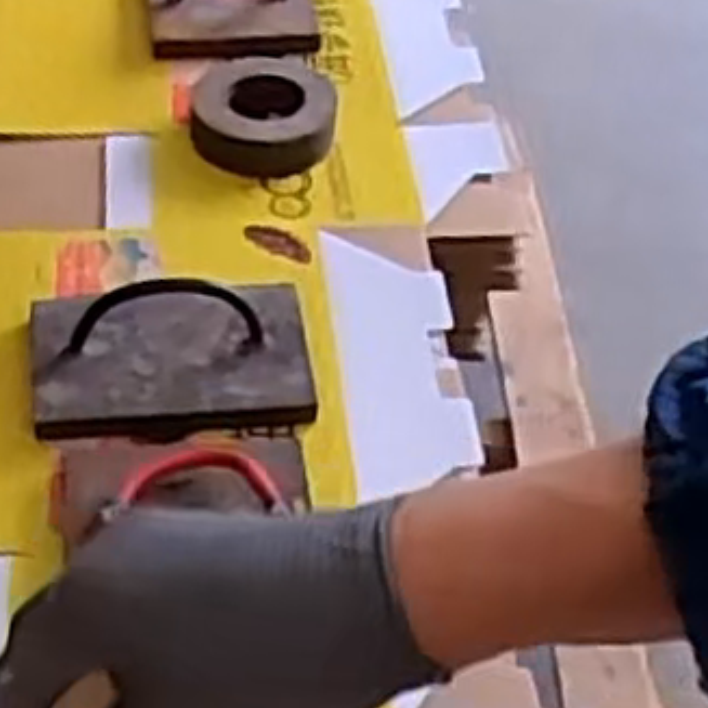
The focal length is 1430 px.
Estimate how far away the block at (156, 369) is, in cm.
122.7
